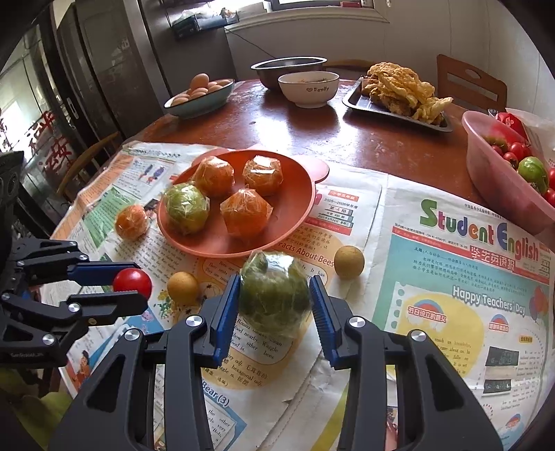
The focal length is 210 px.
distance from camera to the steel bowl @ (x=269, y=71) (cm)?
37.6 cm

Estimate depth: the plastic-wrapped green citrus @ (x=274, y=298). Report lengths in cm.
9.5 cm

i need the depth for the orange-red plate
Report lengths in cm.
18.7 cm

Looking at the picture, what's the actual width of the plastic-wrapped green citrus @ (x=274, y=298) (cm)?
3.5 cm

